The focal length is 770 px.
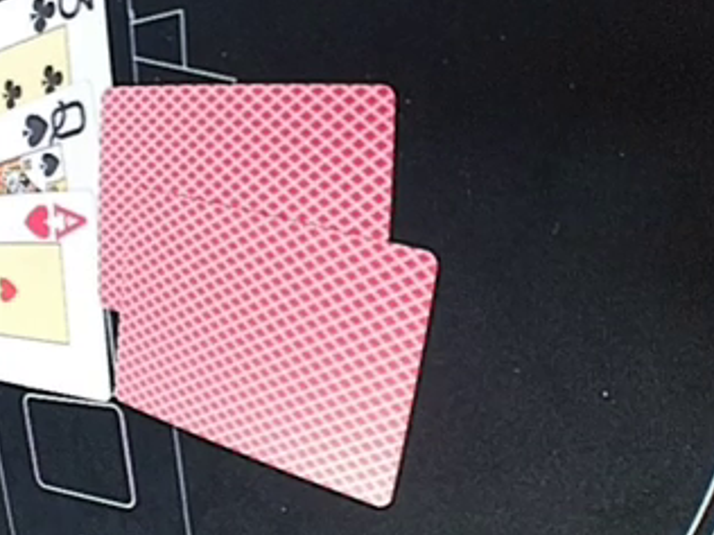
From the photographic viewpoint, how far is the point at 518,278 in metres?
0.16

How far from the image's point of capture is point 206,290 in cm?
19.6

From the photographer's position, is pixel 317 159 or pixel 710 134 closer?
pixel 710 134

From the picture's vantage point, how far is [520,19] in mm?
152

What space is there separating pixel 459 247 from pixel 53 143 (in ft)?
0.42

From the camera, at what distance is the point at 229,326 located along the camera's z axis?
0.19 meters

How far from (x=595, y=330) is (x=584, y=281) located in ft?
0.03

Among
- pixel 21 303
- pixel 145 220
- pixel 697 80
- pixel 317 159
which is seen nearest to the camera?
pixel 697 80

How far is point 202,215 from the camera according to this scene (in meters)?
0.19

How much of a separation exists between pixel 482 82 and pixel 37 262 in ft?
0.48

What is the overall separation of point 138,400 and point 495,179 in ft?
0.39

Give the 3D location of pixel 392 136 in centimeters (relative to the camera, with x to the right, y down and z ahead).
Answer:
(0.8, -2.9, 16.8)

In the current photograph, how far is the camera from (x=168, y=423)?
20.7 cm

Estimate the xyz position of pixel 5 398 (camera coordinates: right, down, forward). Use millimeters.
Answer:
(-118, 46, 241)

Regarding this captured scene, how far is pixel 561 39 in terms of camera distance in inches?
5.88

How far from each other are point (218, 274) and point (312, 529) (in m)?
0.07

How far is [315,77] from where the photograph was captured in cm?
17.5

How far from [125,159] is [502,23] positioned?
0.11 meters

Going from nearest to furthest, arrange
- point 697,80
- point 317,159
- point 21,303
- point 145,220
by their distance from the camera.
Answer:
1. point 697,80
2. point 317,159
3. point 145,220
4. point 21,303

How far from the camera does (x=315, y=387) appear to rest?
18.5 centimetres

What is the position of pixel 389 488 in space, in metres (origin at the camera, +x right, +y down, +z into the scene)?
(0.008, 0.052, 0.179)

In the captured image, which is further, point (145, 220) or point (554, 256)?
point (145, 220)
